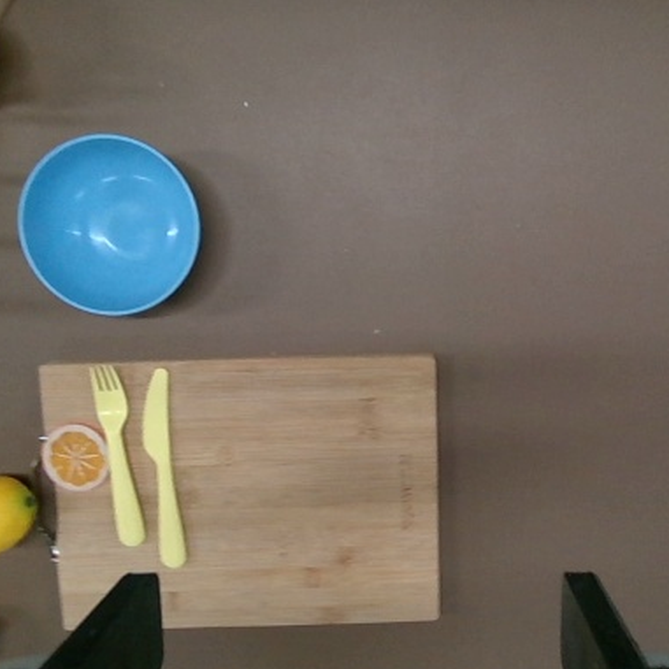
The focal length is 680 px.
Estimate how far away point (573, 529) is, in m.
0.603
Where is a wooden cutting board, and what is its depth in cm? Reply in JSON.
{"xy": [304, 455], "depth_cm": 57.4}
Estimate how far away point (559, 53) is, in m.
0.550
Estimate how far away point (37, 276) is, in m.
0.564
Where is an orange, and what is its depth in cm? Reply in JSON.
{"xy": [74, 453], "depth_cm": 56.8}
